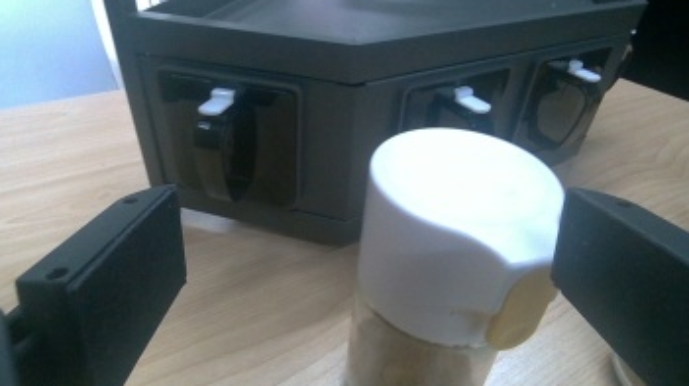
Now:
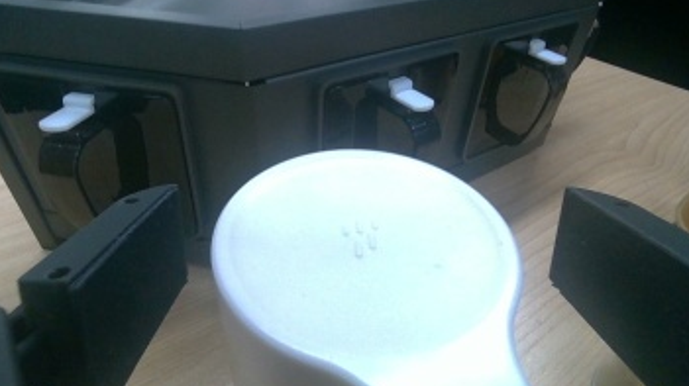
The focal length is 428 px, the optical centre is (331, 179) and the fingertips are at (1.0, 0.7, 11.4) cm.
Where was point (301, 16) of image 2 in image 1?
[397, 36]
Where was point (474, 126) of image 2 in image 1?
[518, 132]
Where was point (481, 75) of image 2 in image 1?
[527, 88]
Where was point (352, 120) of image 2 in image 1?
[423, 118]
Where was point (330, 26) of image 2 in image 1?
[415, 44]
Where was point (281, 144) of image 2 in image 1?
[370, 134]
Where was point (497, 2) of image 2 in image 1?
[542, 29]
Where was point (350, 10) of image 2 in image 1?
[432, 33]
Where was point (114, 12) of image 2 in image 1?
[258, 30]
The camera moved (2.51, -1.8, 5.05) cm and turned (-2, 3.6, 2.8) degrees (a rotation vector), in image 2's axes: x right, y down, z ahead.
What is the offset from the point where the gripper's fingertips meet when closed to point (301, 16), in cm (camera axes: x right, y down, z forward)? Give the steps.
In image 1: (397, 36)
Lens distortion: small
With the camera's turn undone = (397, 36) rotated by (2, -3.6, -2.8) degrees = (363, 18)
Shift in x = 363 - 301 = 62 px
Pixels from centre = 363 - 331 = 32 px
Depth = (focal length × move right - pixels from centre × move ahead) / shift = (428 × 2.51 - 32 × 5.05) / 62 = (1074.28 - 161.6) / 62 = 912.68 / 62 = 14.7 cm
Right of the camera = (x - centre x) × depth / focal length = (301 - 331) × 14.7 / 428 = -1.0 cm
Down from the camera = (y - centre y) × depth / focal length = (16 - 179) × 14.7 / 428 = -5.6 cm
From the fingertips = (right, down, depth) - fingertips = (-1.0, -5.6, 14.7) - (1.0, 0.7, 11.4) = (-2.0, -6.3, 3.3) cm
Between the fingers? no
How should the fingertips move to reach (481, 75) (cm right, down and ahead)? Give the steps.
In image 1: (527, 88)
Lens distortion: small
With the camera's turn undone = (527, 88) rotated by (2, -3.6, -2.8) degrees = (492, 66)
Shift in x = 492 - 481 = 11 px
Pixels from centre = 492 - 331 = 161 px
Depth = (focal length × move right - pixels from centre × move ahead) / shift = (428 × 2.51 - 161 × 5.05) / 11 = (1074.28 - 813.05) / 11 = 261.23 / 11 = 23.7 cm
Right of the camera = (x - centre x) × depth / focal length = (481 - 331) × 23.7 / 428 = 8.3 cm
Down from the camera = (y - centre y) × depth / focal length = (75 - 179) × 23.7 / 428 = -5.8 cm
From the fingertips = (right, down, depth) - fingertips = (8.3, -5.8, 23.7) - (1.0, 0.7, 11.4) = (7.3, -6.5, 12.3) cm
Between the fingers? no
